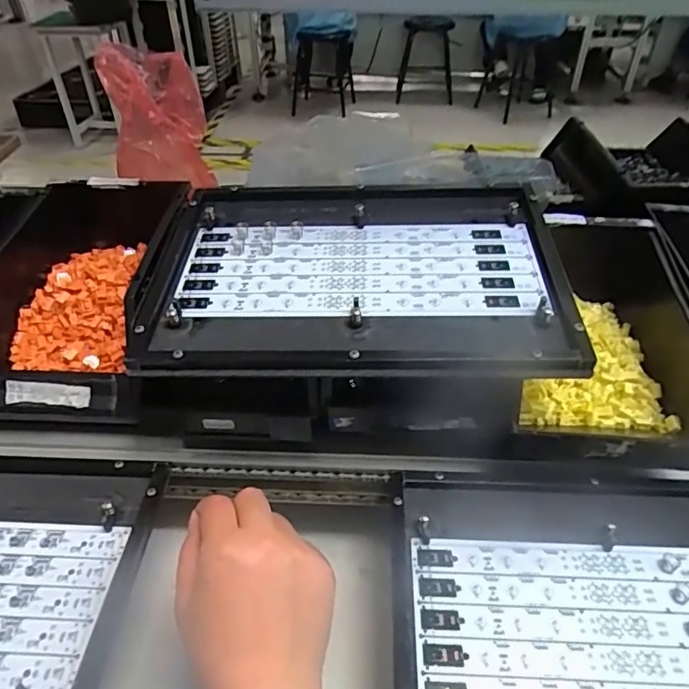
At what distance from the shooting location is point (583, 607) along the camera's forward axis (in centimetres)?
37.3

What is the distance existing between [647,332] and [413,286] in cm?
25.8

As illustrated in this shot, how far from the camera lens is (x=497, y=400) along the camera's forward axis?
417 millimetres

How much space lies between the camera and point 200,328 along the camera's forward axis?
0.417 m

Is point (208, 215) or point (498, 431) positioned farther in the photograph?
point (208, 215)

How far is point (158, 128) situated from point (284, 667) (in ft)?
1.811

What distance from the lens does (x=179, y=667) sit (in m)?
0.451

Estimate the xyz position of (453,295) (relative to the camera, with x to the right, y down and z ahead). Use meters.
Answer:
(0.086, -0.038, 0.427)

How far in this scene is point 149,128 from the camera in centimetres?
60.6

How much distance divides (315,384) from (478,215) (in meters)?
0.224

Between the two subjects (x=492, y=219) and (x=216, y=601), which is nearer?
(x=216, y=601)

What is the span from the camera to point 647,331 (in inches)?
20.81

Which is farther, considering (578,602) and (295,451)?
(295,451)

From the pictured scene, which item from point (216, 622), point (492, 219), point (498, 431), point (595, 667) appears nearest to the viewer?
point (216, 622)

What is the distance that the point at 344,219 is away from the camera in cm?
50.5

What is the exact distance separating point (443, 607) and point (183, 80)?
62.7 cm

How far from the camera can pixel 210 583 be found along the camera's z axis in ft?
0.972

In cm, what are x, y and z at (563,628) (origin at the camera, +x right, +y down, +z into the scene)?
(14.6, 19.0, 36.2)

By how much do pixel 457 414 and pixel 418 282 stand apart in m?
0.111

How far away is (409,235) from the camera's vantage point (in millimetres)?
483

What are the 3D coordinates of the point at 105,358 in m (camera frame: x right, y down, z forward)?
(-0.223, 0.013, 0.507)

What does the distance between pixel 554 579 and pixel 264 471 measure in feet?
0.793

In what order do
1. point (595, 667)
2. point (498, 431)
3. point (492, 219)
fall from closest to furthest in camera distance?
point (595, 667) → point (498, 431) → point (492, 219)
